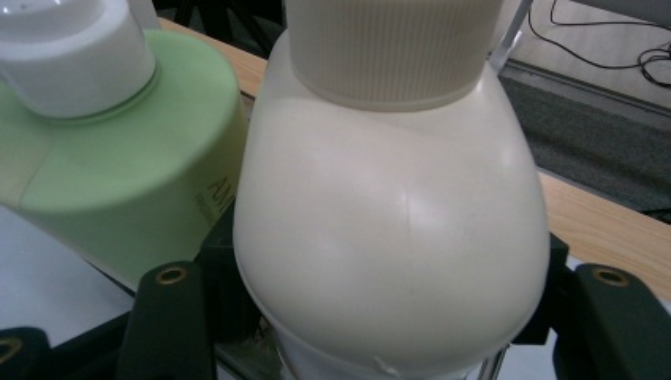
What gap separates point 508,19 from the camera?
63.18 inches

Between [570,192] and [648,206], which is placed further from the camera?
[648,206]

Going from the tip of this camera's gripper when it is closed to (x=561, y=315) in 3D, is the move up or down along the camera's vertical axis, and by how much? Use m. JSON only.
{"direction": "down", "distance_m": 0.021}

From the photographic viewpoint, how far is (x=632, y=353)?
0.052 meters

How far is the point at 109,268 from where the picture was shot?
12.0 centimetres

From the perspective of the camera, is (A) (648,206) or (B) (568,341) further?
(A) (648,206)

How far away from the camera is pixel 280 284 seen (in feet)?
0.194

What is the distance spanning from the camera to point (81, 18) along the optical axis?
0.080 m

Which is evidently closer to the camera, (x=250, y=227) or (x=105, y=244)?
(x=250, y=227)

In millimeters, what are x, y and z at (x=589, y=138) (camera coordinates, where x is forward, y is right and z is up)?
(1211, 904, 181)

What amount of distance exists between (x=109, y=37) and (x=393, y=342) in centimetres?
9.4

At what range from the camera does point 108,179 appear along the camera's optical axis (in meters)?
0.088

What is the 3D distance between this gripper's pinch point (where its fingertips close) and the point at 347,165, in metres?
0.054

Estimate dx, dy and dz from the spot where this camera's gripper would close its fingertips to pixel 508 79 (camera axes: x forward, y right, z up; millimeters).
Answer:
(1261, 689, 446)

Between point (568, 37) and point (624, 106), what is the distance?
1.458 ft

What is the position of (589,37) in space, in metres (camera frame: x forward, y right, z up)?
(1.543, 1.152, 0.689)

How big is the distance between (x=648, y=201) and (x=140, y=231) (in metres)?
1.432

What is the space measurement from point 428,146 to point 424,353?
0.035m

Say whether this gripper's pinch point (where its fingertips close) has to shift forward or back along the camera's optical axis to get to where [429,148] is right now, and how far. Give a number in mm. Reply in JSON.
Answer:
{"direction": "back", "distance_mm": 50}

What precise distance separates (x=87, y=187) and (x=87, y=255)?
0.035 metres

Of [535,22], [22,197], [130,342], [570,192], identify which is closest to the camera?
[130,342]

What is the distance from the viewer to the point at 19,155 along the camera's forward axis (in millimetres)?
91

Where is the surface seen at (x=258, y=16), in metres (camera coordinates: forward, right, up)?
(1.460, -0.324, 0.737)

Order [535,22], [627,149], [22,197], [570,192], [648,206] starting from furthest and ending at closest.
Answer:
1. [535,22]
2. [627,149]
3. [648,206]
4. [570,192]
5. [22,197]

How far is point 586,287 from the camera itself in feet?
0.214

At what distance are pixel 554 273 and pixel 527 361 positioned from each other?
205mm

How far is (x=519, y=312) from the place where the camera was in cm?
6.0
